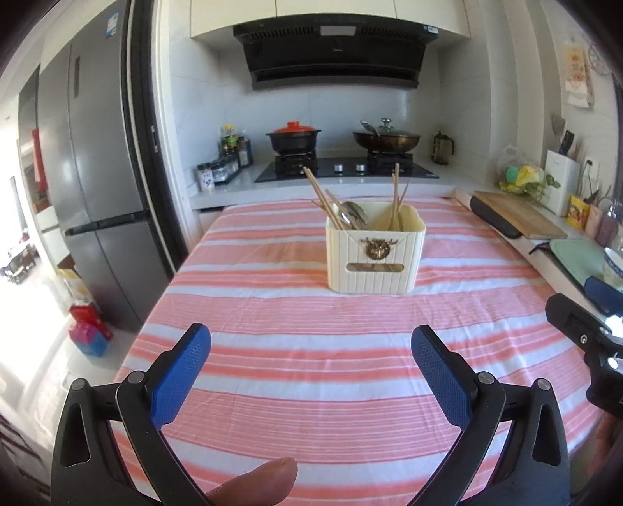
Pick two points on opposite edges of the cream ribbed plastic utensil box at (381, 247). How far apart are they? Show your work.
True size ≈ 15.5 cm
Opposite edges: (326, 246), (422, 249)
Size in the image = sqrt((422 - 326)^2 + (249 - 246)^2) = 96 px
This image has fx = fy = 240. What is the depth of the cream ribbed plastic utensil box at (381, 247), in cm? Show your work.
Distance = focal length * true size / size in the image = 240 * 15.5 / 96 = 38.8 cm
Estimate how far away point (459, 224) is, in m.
0.614
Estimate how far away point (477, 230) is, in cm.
58.2
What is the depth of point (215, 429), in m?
0.218
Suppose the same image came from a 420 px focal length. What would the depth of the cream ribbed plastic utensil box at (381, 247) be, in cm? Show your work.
Distance = focal length * true size / size in the image = 420 * 15.5 / 96 = 67.8 cm
